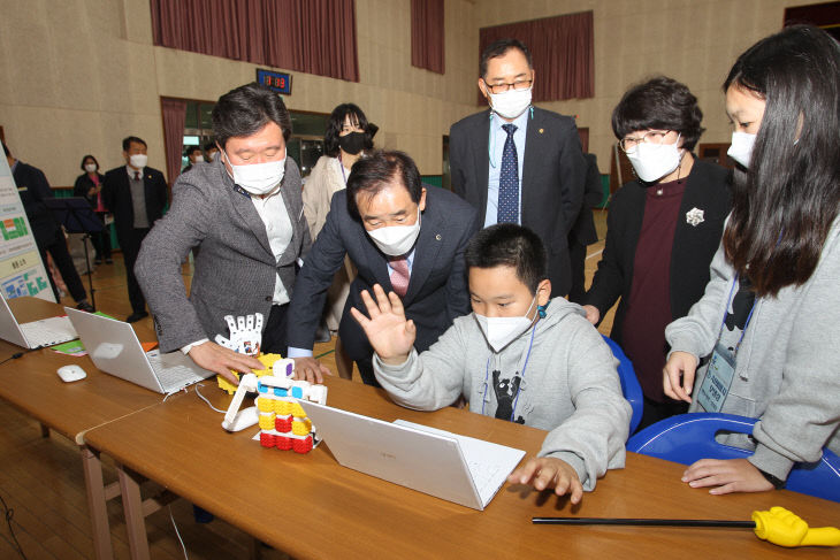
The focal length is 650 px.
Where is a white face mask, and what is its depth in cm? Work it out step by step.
Location: (504, 328)
Edge pixels: (485, 335), (535, 317)
Apparent size = √((535 - 485)² + (335 - 317)²) = 53 px
Actual size ≈ 12.1 cm
Distance = focal length × actual size / apparent size = 650 × 12.1 / 53 = 148.4 cm
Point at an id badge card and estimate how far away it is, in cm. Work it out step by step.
Location: (717, 380)
Edge pixels: (709, 411), (725, 346)
Apparent size = √((725 - 709)² + (411 - 346)²) = 67 px
Actual size ≈ 14.6 cm
Distance = focal length × actual size / apparent size = 650 × 14.6 / 67 = 141.6 cm
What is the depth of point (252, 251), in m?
1.805
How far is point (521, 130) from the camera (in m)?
2.458
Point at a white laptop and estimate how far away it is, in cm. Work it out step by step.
Location: (415, 455)
Edge pixels: (300, 405), (505, 478)
Apparent size = √((505 - 300)² + (478 - 405)²) = 218 px
Actual size ≈ 37.6 cm
Distance = focal length × actual size / apparent size = 650 × 37.6 / 218 = 112.1 cm
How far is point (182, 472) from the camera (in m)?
1.252
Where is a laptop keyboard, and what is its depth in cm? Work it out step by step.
Location: (173, 374)
Edge pixels: (149, 361), (203, 380)
Apparent size = √((203 - 149)² + (380 - 361)²) = 57 px
Actual size ≈ 14.8 cm
Distance = focal length × actual size / apparent size = 650 × 14.8 / 57 = 168.8 cm
